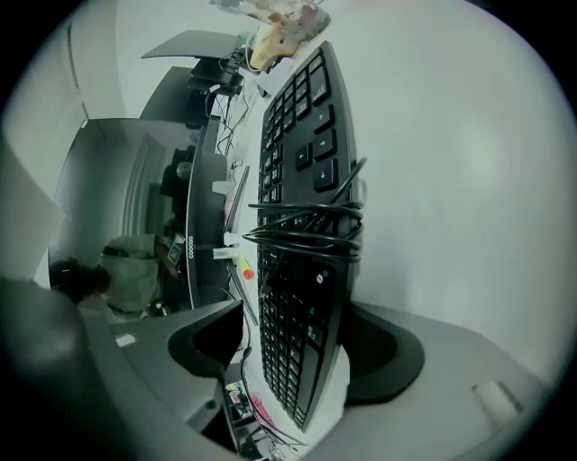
Q1. Tell me if point (194, 192) is beyond 15 inches from the camera.
A1. no

Q2. depth from camera for point (358, 268)
A2. ~3.7 inches

Q3. Find the depth of point (416, 231).
A3. ~2.5 inches

Q4. Which is more close to camera, point (209, 164) or point (393, 303)?
A4. point (393, 303)

Q5. Could you estimate how far point (398, 199) is from the camera?
A5. ~2.8 inches

Q6. Tell me how far into the scene point (375, 269) sits, measured from the camera.
A6. ~3.3 inches

